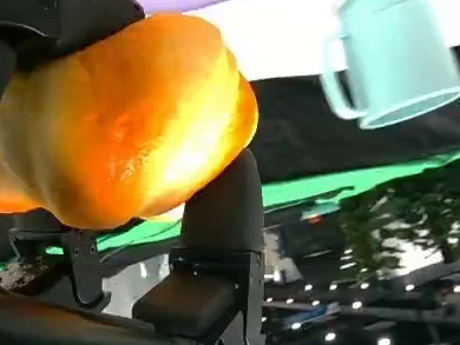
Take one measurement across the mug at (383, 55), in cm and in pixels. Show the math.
Physical span ≈ 9.5 cm
Edge pixels: (321, 85), (440, 29)
Span in the image = √((440 - 321)² + (85 - 29)²) = 132 px
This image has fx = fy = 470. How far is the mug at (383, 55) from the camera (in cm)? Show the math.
Distance = focal length × physical span / span in the image = 470 × 9.5 / 132 = 33.8 cm
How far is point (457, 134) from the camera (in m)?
0.89
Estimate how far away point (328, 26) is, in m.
0.40
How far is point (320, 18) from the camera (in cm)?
37.5
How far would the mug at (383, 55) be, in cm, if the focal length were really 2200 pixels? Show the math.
Distance = focal length × physical span / span in the image = 2200 × 9.5 / 132 = 158.3 cm
